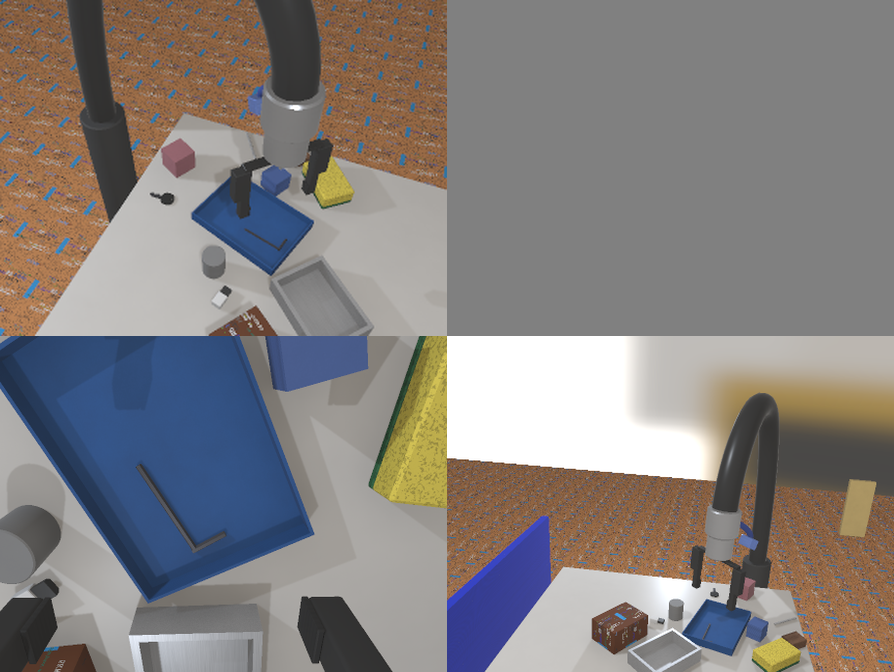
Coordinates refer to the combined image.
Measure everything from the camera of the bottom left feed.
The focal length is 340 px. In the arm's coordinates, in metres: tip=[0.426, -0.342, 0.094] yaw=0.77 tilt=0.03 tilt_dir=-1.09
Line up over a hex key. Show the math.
Hex key: pixel (175, 517)
Going straight down, the gripper lands at: (188, 514)
Error right in the picture ≈ -0.008 m
Error up in the picture ≈ 0.000 m
Picture right, in the arm's axes = (cos(yaw), sin(yaw)) = (cos(0.77), sin(0.77)) = (0.718, 0.696)
Picture up, in the arm's axes = (-sin(yaw), cos(yaw)) = (-0.696, 0.718)
Move = error right · picture right + error up · picture up = -0.008 · (0.718, 0.696) + 0.000 · (-0.696, 0.718) = (-0.006, -0.006) m
Goal = tip + move = (0.426, -0.342) + (-0.006, -0.006) = (0.420, -0.348) m
Distance to move = √((-0.006)² + (-0.006)²) = 0.008 m
Already lined up (within 0.02 m)? 0.008 < 0.02, so yes
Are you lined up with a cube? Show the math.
Cube: pixel (314, 348)
Going straight down, the gripper lands at: (188, 514)
Error right in the picture ≈ 0.059 m
Error up in the picture ≈ 0.093 m
Picture right, in the arm's axes = (cos(yaw), sin(yaw)) = (cos(0.77), sin(0.77)) = (0.718, 0.696)
Picture up, in the arm's axes = (-sin(yaw), cos(yaw)) = (-0.696, 0.718)
Move = error right · picture right + error up · picture up = 0.059 · (0.718, 0.696) + 0.093 · (-0.696, 0.718) = (-0.022, 0.108) m
Goal = tip + move = (0.426, -0.342) + (-0.022, 0.108) = (0.404, -0.234) m
Distance to move = √((-0.022)² + 0.108²) = 0.110 m
Lined up (within 0.02 m)? 0.110 ≥ 0.02, so no
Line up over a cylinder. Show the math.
Cylinder: pixel (16, 544)
Going straight down, the gripper lands at: (188, 514)
Error right in the picture ≈ -0.096 m
Error up in the picture ≈ -0.003 m
Picture right, in the arm's axes = (cos(yaw), sin(yaw)) = (cos(0.77), sin(0.77)) = (0.718, 0.696)
Picture up, in the arm's axes = (-sin(yaw), cos(yaw)) = (-0.696, 0.718)
Move = error right · picture right + error up · picture up = -0.096 · (0.718, 0.696) + (-0.003) · (-0.696, 0.718) = (-0.067, -0.069) m
Goal = tip + move = (0.426, -0.342) + (-0.067, -0.069) = (0.359, -0.411) m
Distance to move = √((-0.067)² + (-0.069)²) = 0.096 m
Already lined up (within 0.02 m)? 0.096 ≥ 0.02, so no
